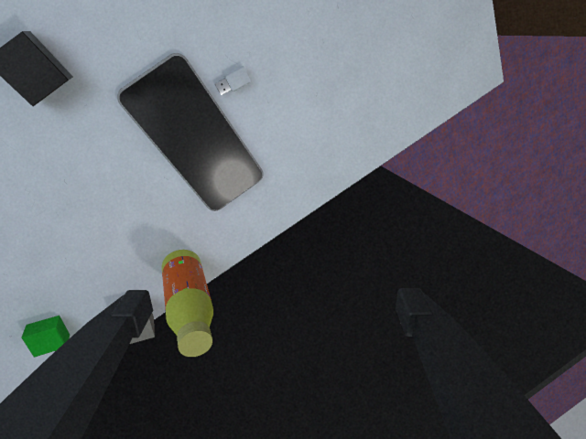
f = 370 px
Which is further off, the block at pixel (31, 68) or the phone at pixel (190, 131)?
The phone.
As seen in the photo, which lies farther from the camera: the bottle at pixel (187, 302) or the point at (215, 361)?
The point at (215, 361).
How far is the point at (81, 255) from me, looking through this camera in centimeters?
~39.2 cm.
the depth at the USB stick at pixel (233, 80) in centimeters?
~36.0 cm.
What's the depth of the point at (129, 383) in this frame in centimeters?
~92.1 cm.
